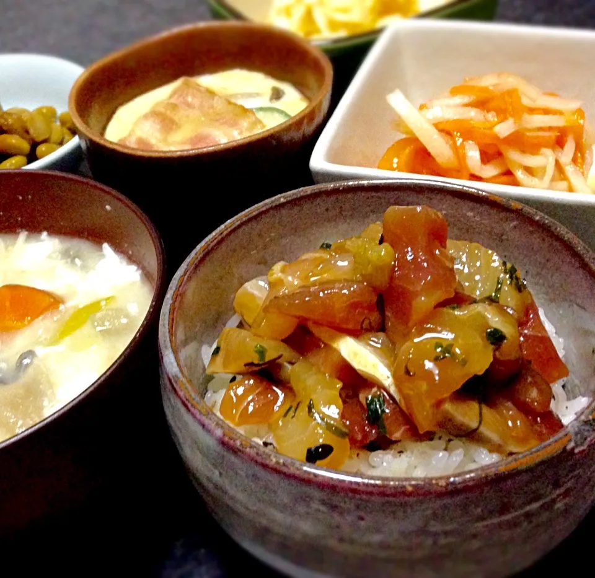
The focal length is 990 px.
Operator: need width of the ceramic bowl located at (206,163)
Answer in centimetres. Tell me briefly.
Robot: 8.9 centimeters
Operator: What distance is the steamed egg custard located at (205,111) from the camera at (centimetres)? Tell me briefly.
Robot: Looks like 36.4 centimeters.
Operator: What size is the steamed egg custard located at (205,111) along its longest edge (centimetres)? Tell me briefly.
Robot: Probably 7.4 centimeters.
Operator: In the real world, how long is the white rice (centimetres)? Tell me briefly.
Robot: My estimate is 9.7 centimeters.
